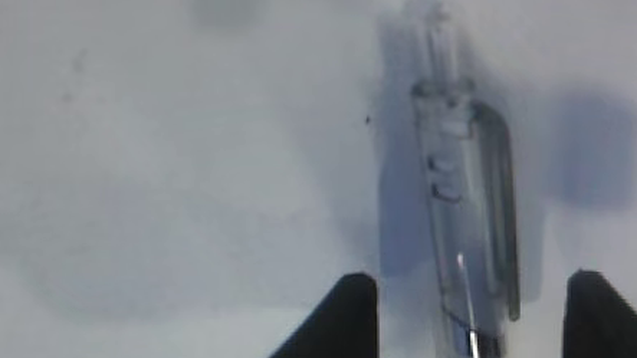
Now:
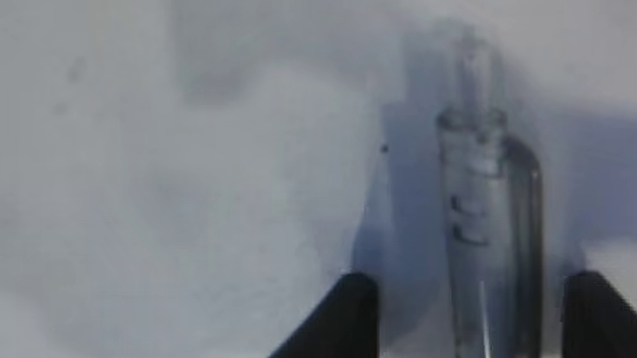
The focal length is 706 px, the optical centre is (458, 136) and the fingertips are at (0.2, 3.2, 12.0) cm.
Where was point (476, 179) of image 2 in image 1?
[449, 140]
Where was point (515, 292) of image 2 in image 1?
[491, 242]
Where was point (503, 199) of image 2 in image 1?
[475, 156]
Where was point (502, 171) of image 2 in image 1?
[472, 132]
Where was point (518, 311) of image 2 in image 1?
[495, 260]
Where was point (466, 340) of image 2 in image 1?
[450, 290]
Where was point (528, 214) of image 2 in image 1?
[499, 169]
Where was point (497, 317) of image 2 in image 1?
[476, 266]
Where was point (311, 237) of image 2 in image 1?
[308, 202]
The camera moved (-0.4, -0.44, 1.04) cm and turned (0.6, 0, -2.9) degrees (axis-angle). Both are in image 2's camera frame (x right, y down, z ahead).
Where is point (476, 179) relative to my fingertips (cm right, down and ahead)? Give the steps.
In image 1: (449, 140)
Lens distortion: small
With the camera's turn undone = (449, 140) rotated by (-0.6, 0, 2.9) degrees = (449, 147)
Disparity in y = 147 − 179 = -32 px
Pixels from centre = 147 − 136 = 11 px
Depth = (focal length × move down − pixels from centre × move ahead) ÷ disparity = (706 × (-0.44) − 11 × 1.04) ÷ (-32) = (-310.64 − 11.44) ÷ (-32) = -322.08 ÷ (-32) = 10.1 cm
Right of the camera = (x − centre x) × depth ÷ focal length = (476 − 458) × 10.1 ÷ 706 = 0.3 cm
Down from the camera = (y − centre y) × depth ÷ focal length = (179 − 136) × 10.1 ÷ 706 = 0.6 cm
From the fingertips = (right, down, depth) − fingertips = (0.3, 0.6, 10.1) − (0.2, 3.2, 12.0) = (0.1, -2.6, -1.9) cm
Is that point where the fingertips would close? no
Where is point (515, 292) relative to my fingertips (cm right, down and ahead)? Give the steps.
In image 1: (491, 242)
Lens distortion: small
With the camera's turn undone = (491, 242) rotated by (-0.6, 0, 2.9) degrees = (485, 251)
Disparity in y = 251 − 292 = -41 px
Pixels from centre = 251 − 136 = 115 px
Depth = (focal length × move down − pixels from centre × move ahead) ÷ disparity = (706 × (-0.44) − 115 × 1.04) ÷ (-41) = (-310.64 − 119.6) ÷ (-41) = -430.24 ÷ (-41) = 10.5 cm
Right of the camera = (x − centre x) × depth ÷ focal length = (515 − 458) × 10.5 ÷ 706 = 0.8 cm
Down from the camera = (y − centre y) × depth ÷ focal length = (292 − 136) × 10.5 ÷ 706 = 2.3 cm
From the fingertips = (right, down, depth) − fingertips = (0.8, 2.3, 10.5) − (0.2, 3.2, 12.0) = (0.6, -0.9, -1.5) cm
Is that point where the fingertips would close? maybe
